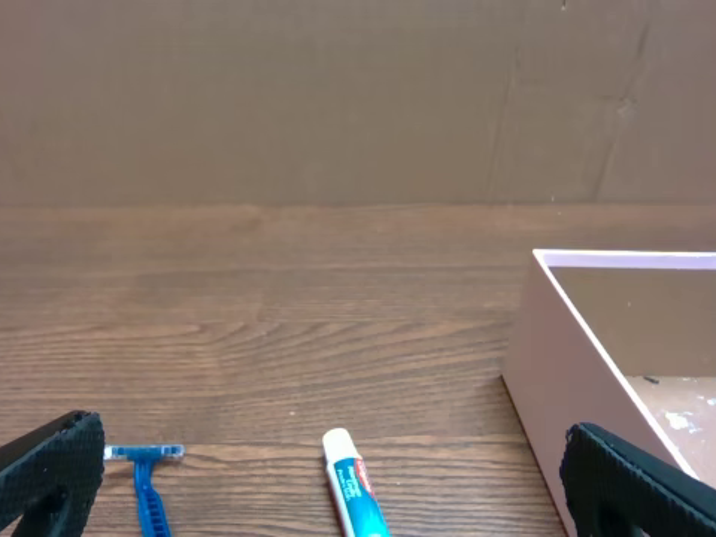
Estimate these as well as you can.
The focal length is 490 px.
Please tell me the depth of the spot at pixel [84, 475] as seen from the camera. Give it in centimeters. Number only. Answer: 8.7
I need to know if the spot at pixel [205, 476] is closer than 11 centimetres to the camera. Answer: No.
Find a razor and give the pixel. (Use 'skip' if it's out of view.) Answer: [151, 494]
does the brown cardboard wall at [300, 91] sit further than 70 centimetres away from the lens
(Use 'skip' if it's out of view.) Answer: No.
